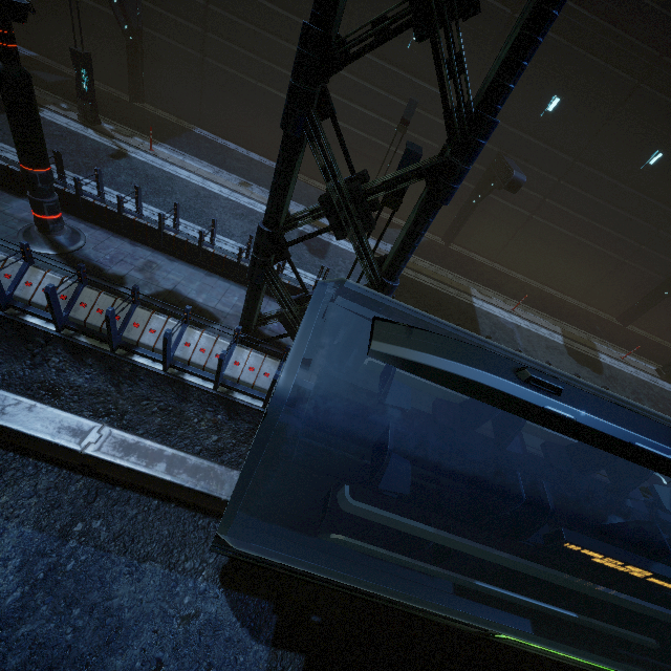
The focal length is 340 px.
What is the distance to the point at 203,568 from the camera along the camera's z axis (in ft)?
21.2

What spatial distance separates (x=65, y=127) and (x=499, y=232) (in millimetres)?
20674

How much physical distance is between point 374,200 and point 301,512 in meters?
5.72

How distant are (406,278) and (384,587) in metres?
12.1

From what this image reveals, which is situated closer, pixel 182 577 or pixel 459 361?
pixel 459 361

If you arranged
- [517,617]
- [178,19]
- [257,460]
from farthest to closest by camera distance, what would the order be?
[178,19] > [517,617] > [257,460]

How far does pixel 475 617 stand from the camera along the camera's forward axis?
4629 mm

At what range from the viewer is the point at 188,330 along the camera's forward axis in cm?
785

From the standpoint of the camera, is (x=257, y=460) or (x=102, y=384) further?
(x=102, y=384)

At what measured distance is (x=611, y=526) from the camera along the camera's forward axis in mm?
4363

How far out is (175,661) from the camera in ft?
18.1

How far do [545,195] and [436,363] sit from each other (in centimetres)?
1872

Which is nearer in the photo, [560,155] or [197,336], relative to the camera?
[197,336]

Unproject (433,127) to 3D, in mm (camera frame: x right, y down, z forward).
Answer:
(4648, -9867, 15906)

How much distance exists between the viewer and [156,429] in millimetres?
7664

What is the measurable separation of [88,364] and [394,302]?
32.2 ft

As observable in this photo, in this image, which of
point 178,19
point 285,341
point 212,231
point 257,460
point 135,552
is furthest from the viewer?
point 178,19

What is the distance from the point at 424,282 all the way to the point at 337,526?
11.9 metres

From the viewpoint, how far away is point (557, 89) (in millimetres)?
14430

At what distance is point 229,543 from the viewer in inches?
179

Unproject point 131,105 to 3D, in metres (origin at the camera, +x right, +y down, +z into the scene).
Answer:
(-10.13, -11.44, 16.67)

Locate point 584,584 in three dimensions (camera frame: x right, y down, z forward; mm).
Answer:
(2908, 2908, 3918)

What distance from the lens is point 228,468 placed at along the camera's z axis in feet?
23.4
